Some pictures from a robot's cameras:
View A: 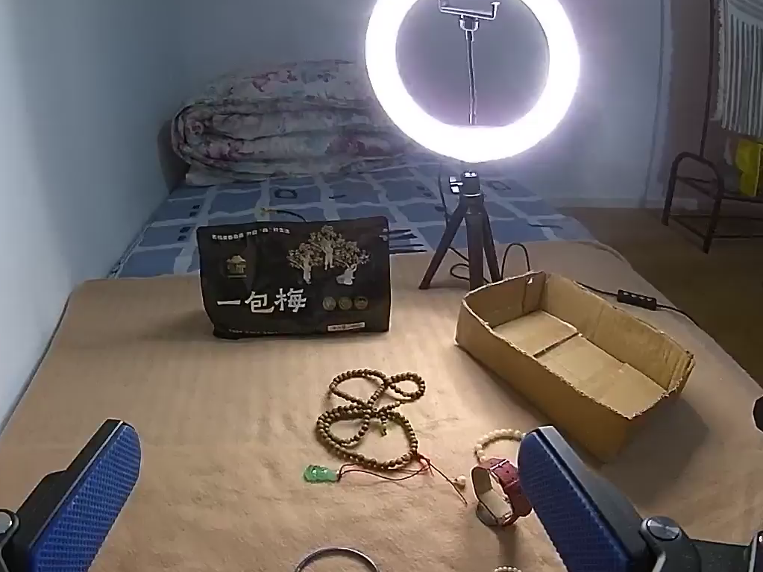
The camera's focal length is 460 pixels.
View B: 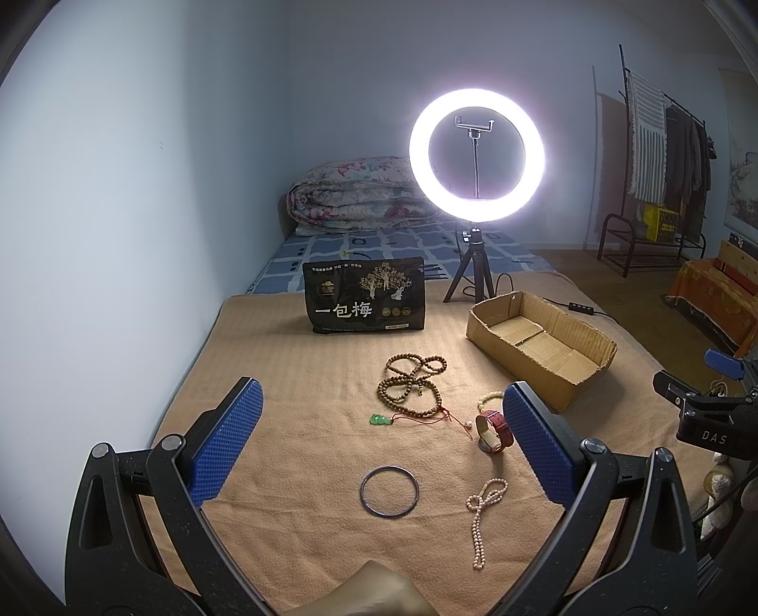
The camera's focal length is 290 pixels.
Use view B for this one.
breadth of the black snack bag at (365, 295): 14.5 cm
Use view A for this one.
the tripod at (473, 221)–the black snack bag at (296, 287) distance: 24.3 cm
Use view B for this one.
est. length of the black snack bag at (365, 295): 23.6 cm
